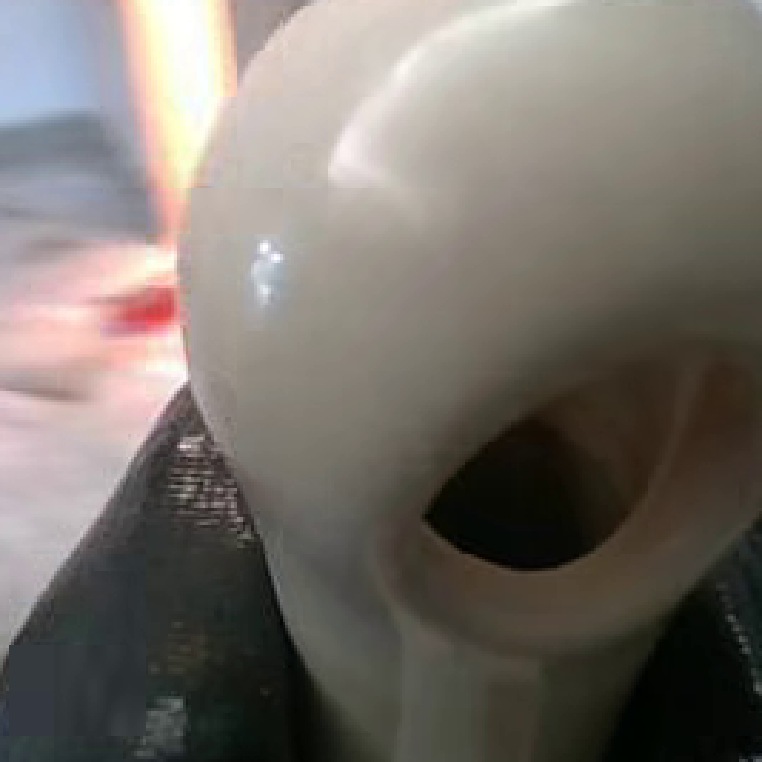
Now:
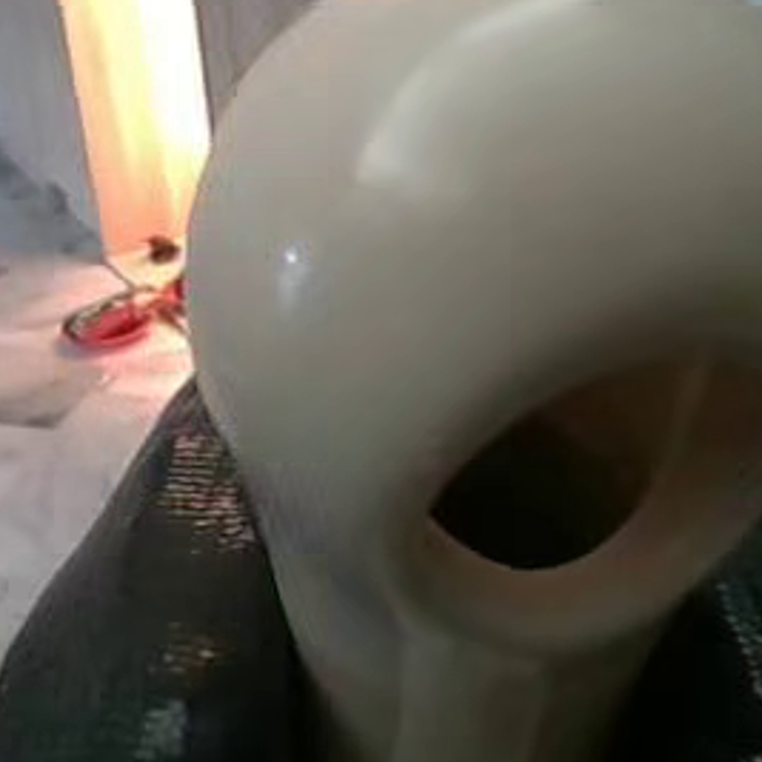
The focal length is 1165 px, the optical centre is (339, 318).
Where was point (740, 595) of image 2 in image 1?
on the gripper
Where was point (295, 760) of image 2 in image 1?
on the gripper
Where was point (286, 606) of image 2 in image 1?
on the gripper
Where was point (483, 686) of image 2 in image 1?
on the gripper
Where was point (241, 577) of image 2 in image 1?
on the gripper
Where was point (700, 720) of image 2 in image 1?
on the gripper
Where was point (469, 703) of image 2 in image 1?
on the gripper
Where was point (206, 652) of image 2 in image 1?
on the gripper
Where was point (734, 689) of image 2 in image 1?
on the gripper
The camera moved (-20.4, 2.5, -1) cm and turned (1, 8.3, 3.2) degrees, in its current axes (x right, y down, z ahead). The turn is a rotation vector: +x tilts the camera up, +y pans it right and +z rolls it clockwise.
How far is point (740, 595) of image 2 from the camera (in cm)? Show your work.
Match in image 1: it moves with the camera, so can't triangulate
Depth ≈ 6.6 cm
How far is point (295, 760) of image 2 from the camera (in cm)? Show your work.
Match in image 1: it moves with the camera, so can't triangulate
Depth ≈ 6.5 cm
